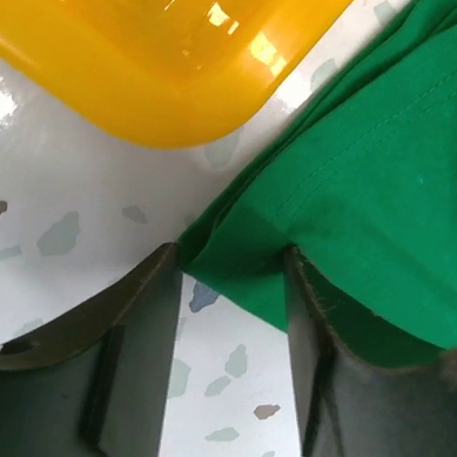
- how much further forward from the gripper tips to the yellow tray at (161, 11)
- 3.2 centimetres
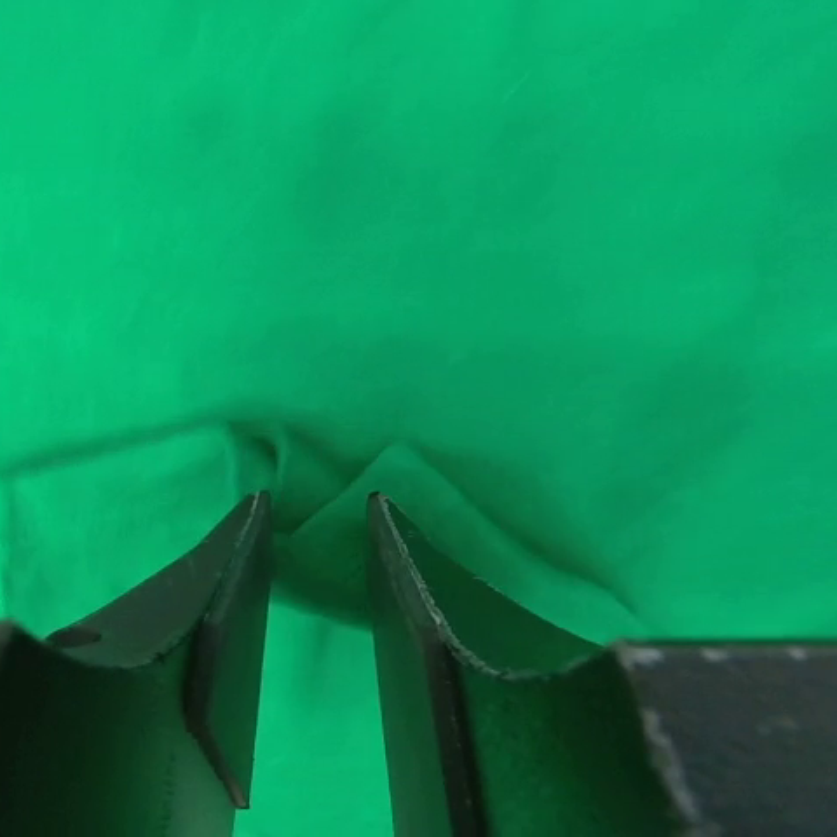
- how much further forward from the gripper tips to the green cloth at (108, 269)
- 4.7 centimetres
